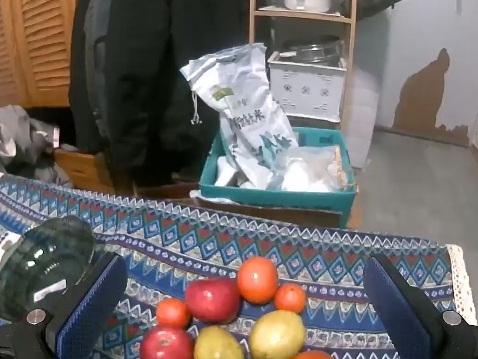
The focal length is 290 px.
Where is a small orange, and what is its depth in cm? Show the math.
Pixel: (257, 273)
Endpoints: (237, 280), (278, 280)
Size in pixels = 278 - 237 = 41 px
Real size ≈ 5.5 cm
Distance from the camera = focal length · real size / size in pixels = 290 · 5.5 / 41 = 38.9 cm
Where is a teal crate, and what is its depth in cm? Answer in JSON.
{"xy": [339, 201], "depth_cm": 60.2}
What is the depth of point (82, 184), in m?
1.069
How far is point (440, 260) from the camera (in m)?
0.388
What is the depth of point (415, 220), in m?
0.997
